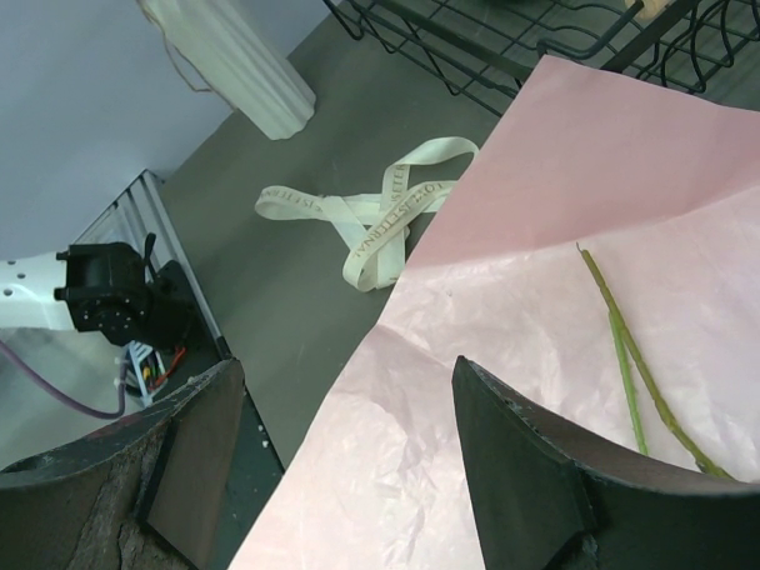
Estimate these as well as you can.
Q: For the cream ribbon at [369, 221] and the thin green stem at [705, 459] to be equally far from the camera by moving only the cream ribbon at [369, 221], should the cream ribbon at [369, 221] go away from the camera or toward the camera?
A: Toward the camera.
Q: Which direction of camera yaw, left or right, would take the paper at [639, 171] farther from the middle of the image?
A: Left.
Q: If a rail moved the gripper sideways until it reached the thin green stem at [705, 459], would it carry the gripper right or left in the camera image?
A: Right.
Q: Cropping in from just one edge, from which edge, top or bottom, would the thin green stem at [705, 459] survive longer than the cream ribbon at [369, 221]?
A: Top.
Q: In the camera's view, should the gripper head left or right to get from the cream ribbon at [369, 221] to the thin green stem at [705, 459]?
A: Right.
Q: For the thin green stem at [705, 459] and the cream ribbon at [369, 221] to be equally far from the camera by moving only the thin green stem at [705, 459], should the thin green stem at [705, 459] go toward the camera or away from the camera?
A: Away from the camera.
